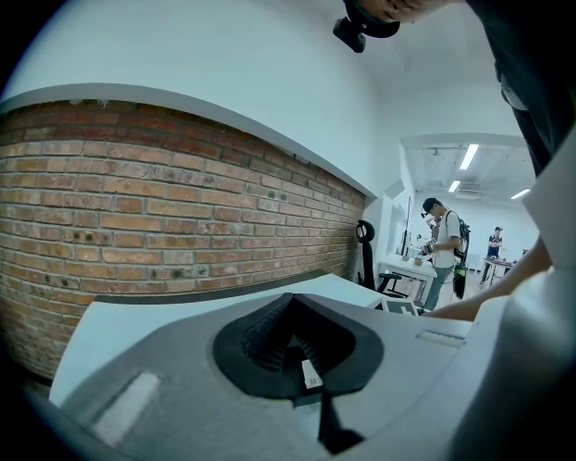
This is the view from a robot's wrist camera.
<question>Taking depth into account, what's the distance between point (398, 267) and point (332, 178) (inches)?</question>
<answer>Roughly 45.0 inches.</answer>
<question>Find the distance between point (398, 267) and the camera. Report lengths in inches.</question>
<answer>Roughly 46.5 inches.</answer>
<question>Which has more distance from the camera: point (324, 171) or point (286, 160)?</question>
<answer>Point (324, 171).</answer>
<question>Let me know whether point (332, 178) is farther from the camera than 80 inches.</question>
<answer>No.</answer>
<question>Estimate the distance that separates point (343, 177) and point (332, 247). Report lengths in inches.</question>
<answer>Roughly 20.4 inches.</answer>
